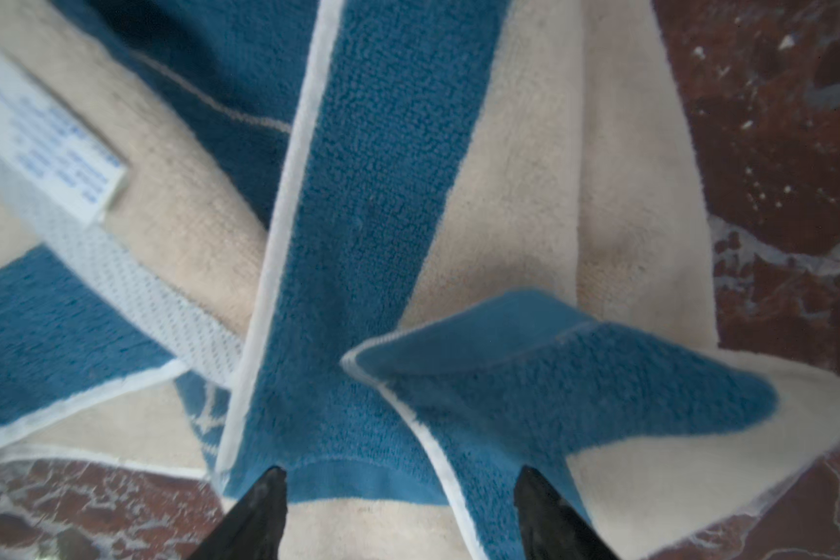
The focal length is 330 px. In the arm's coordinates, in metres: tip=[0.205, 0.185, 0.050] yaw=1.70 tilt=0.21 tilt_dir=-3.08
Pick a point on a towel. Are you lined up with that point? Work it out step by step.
Towel: pixel (495, 256)
Where the gripper would land: (393, 414)
Gap right in the picture ≈ 0.033 m
Gap up in the picture ≈ 0.056 m
Picture right, in the arm's axes = (cos(yaw), sin(yaw)) = (cos(1.70), sin(1.70)) = (-0.129, 0.992)
Picture up, in the arm's axes = (-sin(yaw), cos(yaw)) = (-0.992, -0.129)
Move = gap right * picture right + gap up * picture up = 0.033 * (-0.129, 0.992) + 0.056 * (-0.992, -0.129) = (-0.060, 0.026) m
Goal = tip + move = (0.205, 0.185) + (-0.060, 0.026) = (0.145, 0.211) m
Distance to move = sqrt((-0.060)^2 + 0.026^2) = 0.065 m
Lined up (within 0.02 m)? 0.065 >= 0.02, so no
